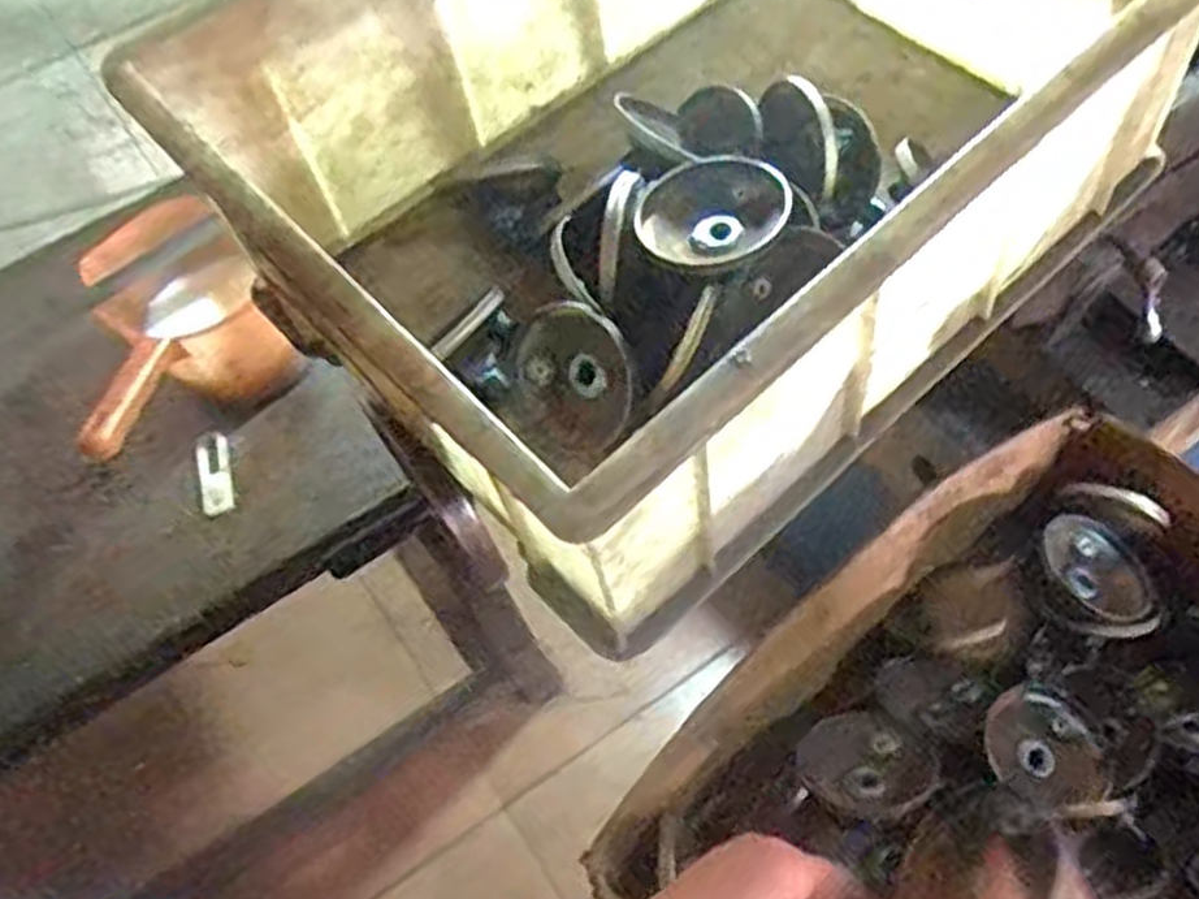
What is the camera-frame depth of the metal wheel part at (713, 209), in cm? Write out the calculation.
Edge pixels: (632, 216), (791, 216)
Real size parallel to the image plane ≈ 8.2 cm
Apparent size = 791 - 632 = 159 px
Focal length ≈ 1010 px
Depth = focal length × real size / apparent size = 1010 × 8.2 / 159 = 52.1 cm
